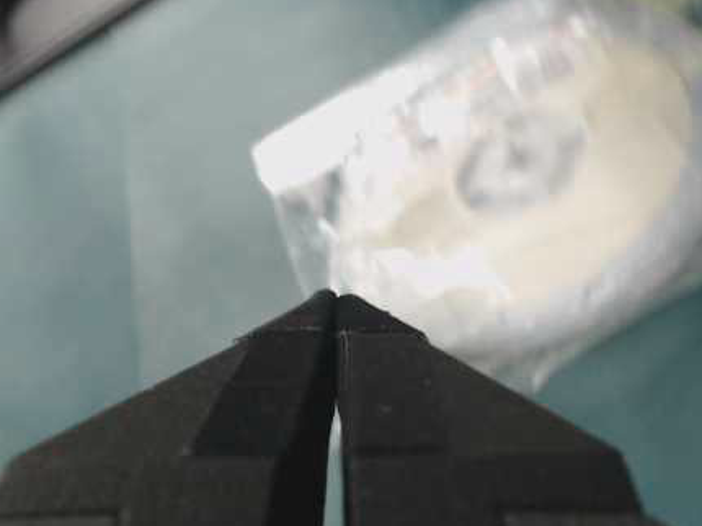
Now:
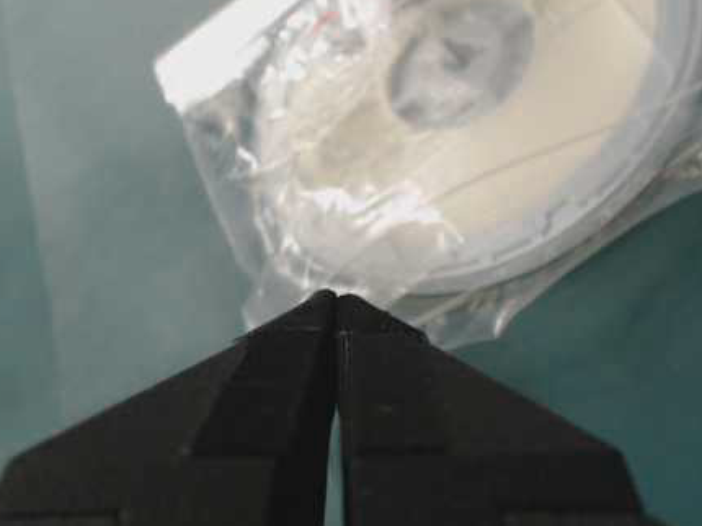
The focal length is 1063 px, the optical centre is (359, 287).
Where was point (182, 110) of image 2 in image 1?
[274, 191]
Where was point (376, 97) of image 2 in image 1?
[445, 186]
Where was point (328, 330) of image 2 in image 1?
on the gripper
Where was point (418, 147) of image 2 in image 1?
[478, 229]
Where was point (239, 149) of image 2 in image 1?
[321, 222]
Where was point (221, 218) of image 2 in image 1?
[300, 281]
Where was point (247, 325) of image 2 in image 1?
hidden
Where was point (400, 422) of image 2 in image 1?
on the gripper
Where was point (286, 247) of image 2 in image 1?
hidden
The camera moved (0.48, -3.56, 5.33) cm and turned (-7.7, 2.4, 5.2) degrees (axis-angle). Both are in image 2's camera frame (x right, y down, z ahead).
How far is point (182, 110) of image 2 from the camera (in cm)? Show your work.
Match in image 1: (274, 191)
Lens distortion: small
Without the rotation = (274, 191) rotated by (7.7, -2.4, -5.2) degrees = (212, 54)
Parallax in y = 54 - 110 = -56 px
Pixels from centre = 54 - 287 = -233 px
Depth = (focal length * move down - pixels from centre * move ahead) / parallax = (1063 * (-3.56) - (-233) * 5.33) / (-56) = (-3784.28 - (-1241.89)) / (-56) = -2542.39 / (-56) = 45.4 cm
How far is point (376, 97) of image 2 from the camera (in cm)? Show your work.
Match in image 1: (445, 186)
Lens distortion: small
Without the rotation = (445, 186) rotated by (7.7, -2.4, -5.2) degrees = (385, 34)
Parallax in y = 34 - 97 = -63 px
Pixels from centre = 34 - 287 = -253 px
Depth = (focal length * move down - pixels from centre * move ahead) / parallax = (1063 * (-3.56) - (-253) * 5.33) / (-63) = (-3784.28 - (-1348.49)) / (-63) = -2435.79 / (-63) = 38.7 cm
